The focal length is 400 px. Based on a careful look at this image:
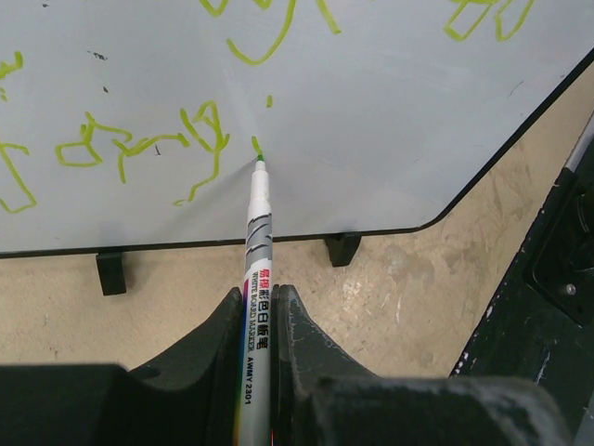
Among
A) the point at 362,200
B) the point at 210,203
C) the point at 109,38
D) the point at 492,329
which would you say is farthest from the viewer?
the point at 492,329

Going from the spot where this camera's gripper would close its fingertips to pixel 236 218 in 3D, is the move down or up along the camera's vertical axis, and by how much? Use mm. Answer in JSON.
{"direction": "up", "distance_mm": 28}

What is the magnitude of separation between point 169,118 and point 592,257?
1.231 ft

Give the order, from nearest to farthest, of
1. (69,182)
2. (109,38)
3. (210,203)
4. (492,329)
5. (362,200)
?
(109,38), (69,182), (210,203), (362,200), (492,329)

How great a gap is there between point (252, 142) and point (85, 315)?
0.150m

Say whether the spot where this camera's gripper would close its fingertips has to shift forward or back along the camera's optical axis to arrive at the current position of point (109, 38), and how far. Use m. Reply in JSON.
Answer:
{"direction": "back", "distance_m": 0.023}

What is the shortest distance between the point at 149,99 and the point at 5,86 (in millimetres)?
46

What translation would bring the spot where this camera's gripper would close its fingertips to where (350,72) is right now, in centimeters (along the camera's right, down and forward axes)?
(3.3, -8.4, 0.9)

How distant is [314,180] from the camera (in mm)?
211

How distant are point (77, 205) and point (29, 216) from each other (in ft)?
0.080

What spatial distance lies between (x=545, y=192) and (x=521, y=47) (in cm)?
25.6

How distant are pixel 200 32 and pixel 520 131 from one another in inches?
6.80

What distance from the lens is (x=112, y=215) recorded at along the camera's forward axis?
201 millimetres

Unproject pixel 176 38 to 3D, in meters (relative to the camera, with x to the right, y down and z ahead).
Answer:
(-0.040, -0.061, 0.130)

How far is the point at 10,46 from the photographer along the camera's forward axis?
4.73 inches

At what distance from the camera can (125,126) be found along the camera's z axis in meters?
0.155

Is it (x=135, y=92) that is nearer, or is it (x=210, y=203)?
(x=135, y=92)

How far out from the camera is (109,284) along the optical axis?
225 mm

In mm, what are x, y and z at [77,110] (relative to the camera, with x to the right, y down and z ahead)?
(-81, -41, 144)

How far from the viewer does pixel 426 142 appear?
20.4cm

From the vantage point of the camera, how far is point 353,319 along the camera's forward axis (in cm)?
28.5

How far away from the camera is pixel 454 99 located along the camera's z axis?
182mm

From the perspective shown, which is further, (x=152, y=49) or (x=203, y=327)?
(x=152, y=49)

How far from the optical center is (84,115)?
5.77 inches

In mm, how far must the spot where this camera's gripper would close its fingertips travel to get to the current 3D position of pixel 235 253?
126

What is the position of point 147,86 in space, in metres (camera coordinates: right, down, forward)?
(-0.054, -0.049, 0.142)

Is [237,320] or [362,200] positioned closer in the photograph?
[237,320]
